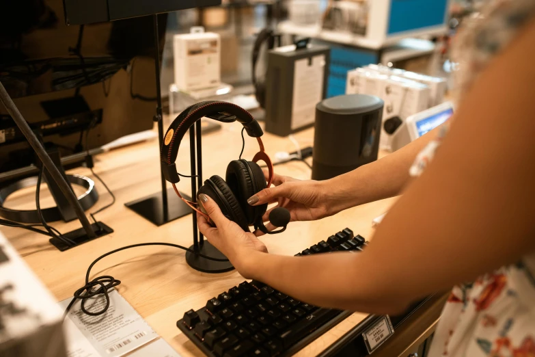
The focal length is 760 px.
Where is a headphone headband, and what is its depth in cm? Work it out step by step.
Position in the image: (214, 114)
Endpoints: (162, 144), (256, 121)
Span in the image = √((256 − 162)² + (144 − 121)²) = 97 px
True span ≈ 14.1 cm
Distance = focal length × true span / span in the image = 760 × 14.1 / 97 = 110.5 cm
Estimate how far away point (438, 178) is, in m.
0.81
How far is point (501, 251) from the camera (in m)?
0.80
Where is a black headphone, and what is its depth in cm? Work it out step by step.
Position in the image: (236, 172)
Endpoints: (188, 108), (267, 232)
Span in the image = √((267 − 188)² + (232 − 108)²) = 147 px
True span ≈ 21.7 cm
Distance = focal length × true span / span in the image = 760 × 21.7 / 147 = 112.2 cm
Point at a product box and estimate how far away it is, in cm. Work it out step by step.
Position in the image: (294, 87)
Endpoints: (280, 135), (309, 44)
Span in the image = √((309 − 280)² + (135 − 44)²) = 96 px
True span ≈ 21.9 cm
Distance = focal length × true span / span in the image = 760 × 21.9 / 96 = 173.4 cm
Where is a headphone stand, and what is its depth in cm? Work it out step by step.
Position in the image: (197, 235)
Endpoints: (192, 126), (208, 272)
Span in the image = √((208 − 192)² + (272 − 126)²) = 147 px
True span ≈ 23.1 cm
Distance = focal length × true span / span in the image = 760 × 23.1 / 147 = 119.4 cm
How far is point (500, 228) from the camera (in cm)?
79.0
